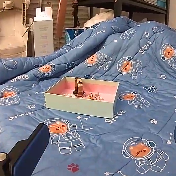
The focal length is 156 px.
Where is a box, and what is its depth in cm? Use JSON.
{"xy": [83, 104], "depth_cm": 40.0}
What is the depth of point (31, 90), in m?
0.493
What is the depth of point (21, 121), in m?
0.337
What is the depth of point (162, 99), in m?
0.513
